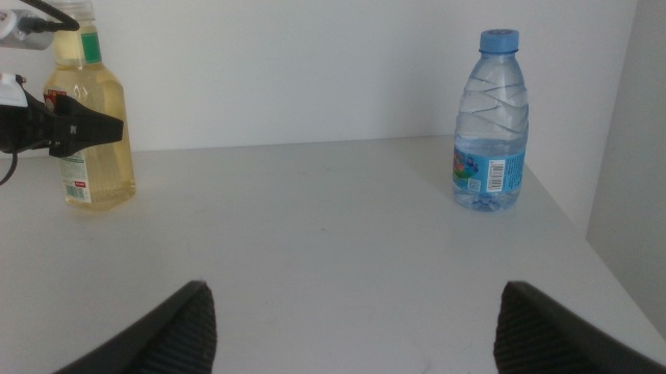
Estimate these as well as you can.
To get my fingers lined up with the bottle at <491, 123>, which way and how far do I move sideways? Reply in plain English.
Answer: Laterally, the bottle at <491, 123> lies away from the gripper tips by 13.4 centimeters right.
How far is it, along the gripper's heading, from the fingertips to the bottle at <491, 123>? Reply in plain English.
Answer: In the pointing direction, the distance still to close between the jaws and the bottle at <491, 123> is 31.5 centimeters.
